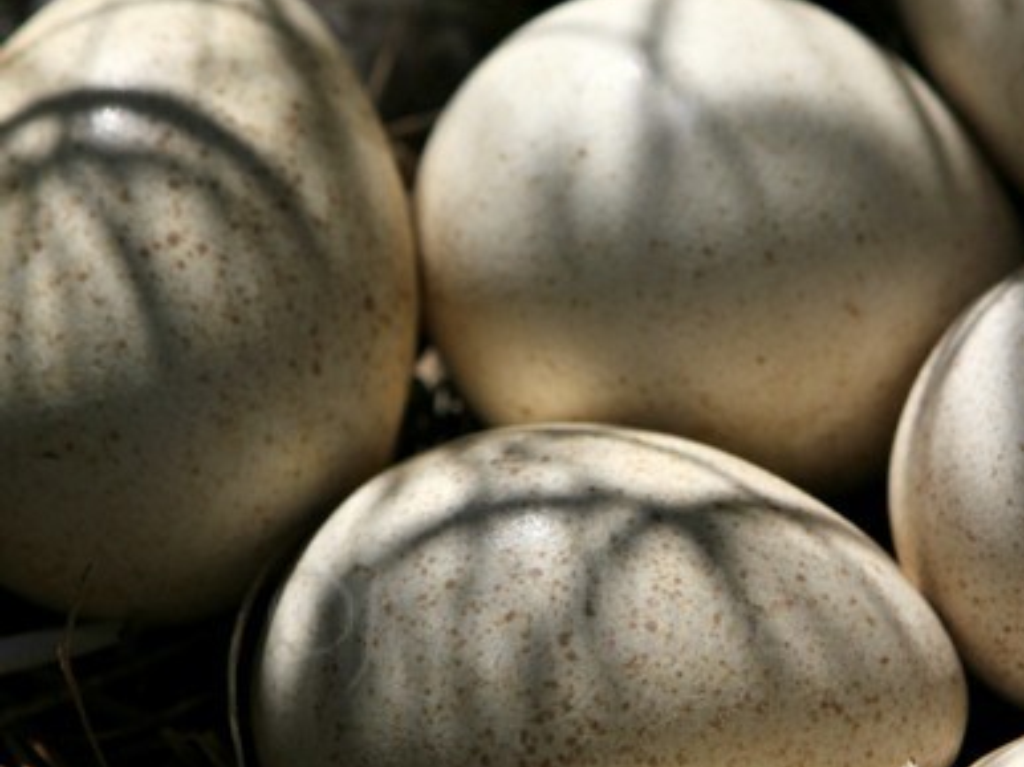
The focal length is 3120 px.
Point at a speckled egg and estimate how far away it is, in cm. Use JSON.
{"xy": [592, 696], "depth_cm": 26.2}
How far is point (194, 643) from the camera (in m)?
0.306
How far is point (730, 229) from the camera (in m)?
0.284
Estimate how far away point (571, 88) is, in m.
0.289
